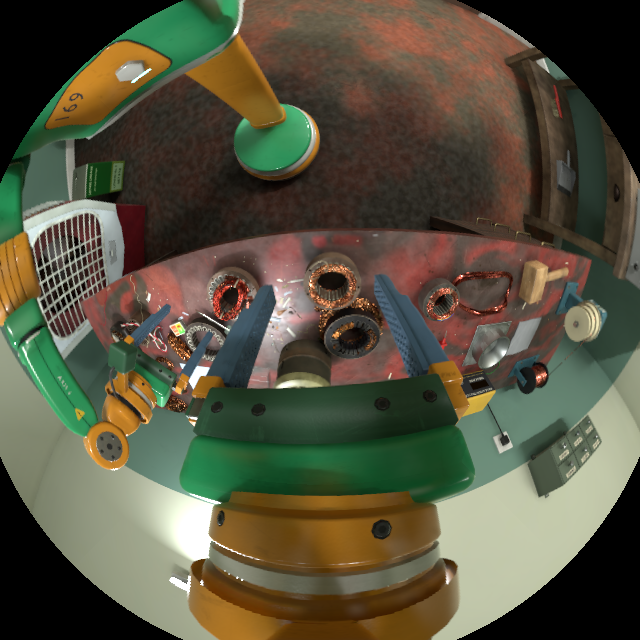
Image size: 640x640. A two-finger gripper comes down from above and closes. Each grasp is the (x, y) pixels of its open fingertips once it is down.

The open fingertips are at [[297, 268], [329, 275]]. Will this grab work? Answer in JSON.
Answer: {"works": true}

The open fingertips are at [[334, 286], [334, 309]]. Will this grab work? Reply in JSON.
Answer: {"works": true}

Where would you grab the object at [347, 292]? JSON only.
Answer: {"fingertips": [[298, 283], [322, 280]]}

